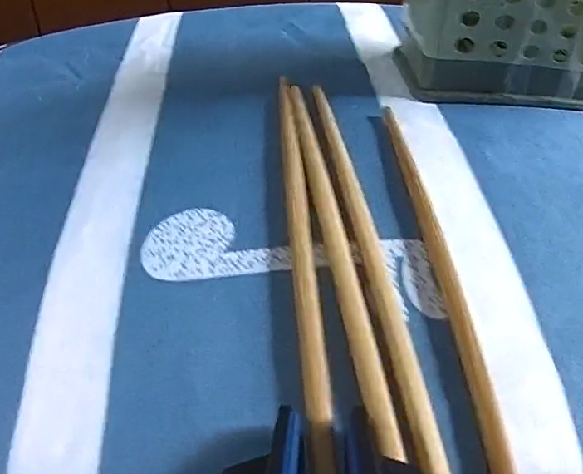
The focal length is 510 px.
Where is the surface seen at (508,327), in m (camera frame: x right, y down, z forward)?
(0.067, 0.027, 0.147)

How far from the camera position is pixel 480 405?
0.127m

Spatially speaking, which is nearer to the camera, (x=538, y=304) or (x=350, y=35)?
(x=538, y=304)

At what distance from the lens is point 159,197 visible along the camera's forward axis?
190 mm

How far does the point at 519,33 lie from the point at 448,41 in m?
0.037

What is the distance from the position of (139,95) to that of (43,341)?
0.469 ft

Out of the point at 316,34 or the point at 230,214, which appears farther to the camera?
the point at 316,34

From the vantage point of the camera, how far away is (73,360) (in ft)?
0.461

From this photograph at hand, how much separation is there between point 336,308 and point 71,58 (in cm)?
23.7

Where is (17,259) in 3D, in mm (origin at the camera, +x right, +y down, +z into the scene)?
(-102, 5, 170)

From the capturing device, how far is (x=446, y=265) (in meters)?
0.159

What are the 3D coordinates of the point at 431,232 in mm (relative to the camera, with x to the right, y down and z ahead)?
(48, -2, 170)

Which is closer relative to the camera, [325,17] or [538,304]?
[538,304]

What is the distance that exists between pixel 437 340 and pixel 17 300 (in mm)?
138

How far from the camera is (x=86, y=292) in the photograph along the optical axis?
15.8 centimetres

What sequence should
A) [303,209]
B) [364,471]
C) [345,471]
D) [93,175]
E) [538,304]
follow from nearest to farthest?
[364,471], [345,471], [538,304], [303,209], [93,175]

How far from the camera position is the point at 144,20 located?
0.312 metres

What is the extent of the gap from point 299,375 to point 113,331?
0.192 ft

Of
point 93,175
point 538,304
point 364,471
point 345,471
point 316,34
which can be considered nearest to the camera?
point 364,471

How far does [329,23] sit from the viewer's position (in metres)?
0.300

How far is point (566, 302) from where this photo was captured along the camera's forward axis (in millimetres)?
153

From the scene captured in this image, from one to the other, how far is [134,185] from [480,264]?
133mm

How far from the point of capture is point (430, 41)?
22.1 centimetres
